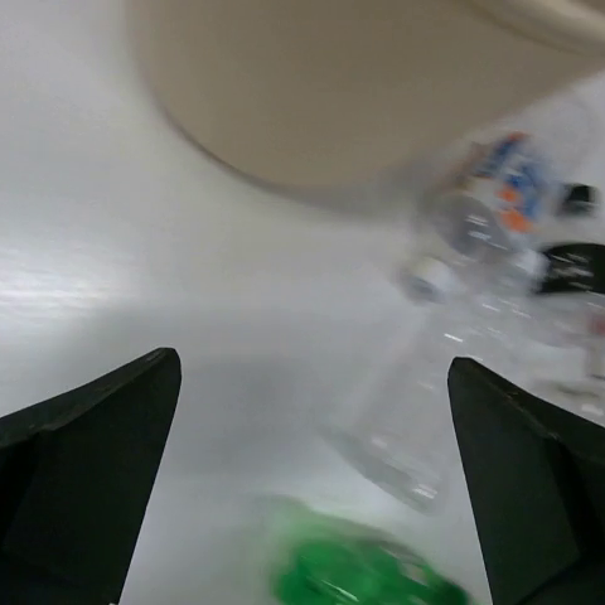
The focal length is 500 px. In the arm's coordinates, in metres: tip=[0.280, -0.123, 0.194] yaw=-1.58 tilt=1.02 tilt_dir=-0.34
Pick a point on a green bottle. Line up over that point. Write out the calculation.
Green bottle: pixel (357, 574)
Going straight down, the gripper lands at: (187, 346)
Gap right in the image ≈ 0.116 m
Gap up in the image ≈ -0.158 m
Image right, in the arm's axes = (cos(yaw), sin(yaw)) = (cos(-1.58), sin(-1.58)) = (-0.009, -1.000)
Image up, in the arm's axes = (-sin(yaw), cos(yaw)) = (1.000, -0.009)
Move = gap right × image right + gap up × image up = 0.116 × (-0.009, -1.000) + (-0.158) × (1.000, -0.009) = (-0.159, -0.115) m
New position = tip + move = (0.280, -0.123) + (-0.159, -0.115) = (0.121, -0.238) m
Distance to move = √((-0.159)² + (-0.115)²) = 0.196 m
Lined up before the move (within 0.02 m)? 0.196 ≥ 0.02, so no
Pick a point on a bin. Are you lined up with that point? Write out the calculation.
Bin: pixel (344, 88)
Going straight down, the gripper lands at: (187, 346)
Gap right in the image ≈ 0.021 m
Gap up in the image ≈ 0.098 m
Image right, in the arm's axes = (cos(yaw), sin(yaw)) = (cos(-1.58), sin(-1.58)) = (-0.009, -1.000)
Image up, in the arm's axes = (-sin(yaw), cos(yaw)) = (1.000, -0.009)
Move = gap right × image right + gap up × image up = 0.021 × (-0.009, -1.000) + 0.098 × (1.000, -0.009) = (0.098, -0.022) m
New position = tip + move = (0.280, -0.123) + (0.098, -0.022) = (0.378, -0.145) m
Distance to move = √(0.098² + (-0.022)²) = 0.100 m
Lined up (within 0.02 m)? 0.100 ≥ 0.02, so no
